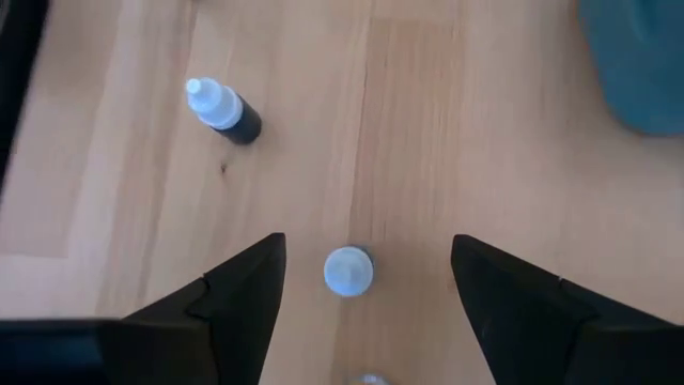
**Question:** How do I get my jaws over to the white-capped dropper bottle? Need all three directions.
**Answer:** Seen from the gripper's frame, the fingertips reach the white-capped dropper bottle by moving 0.8 cm left, 1.1 cm down and 0.5 cm forward.

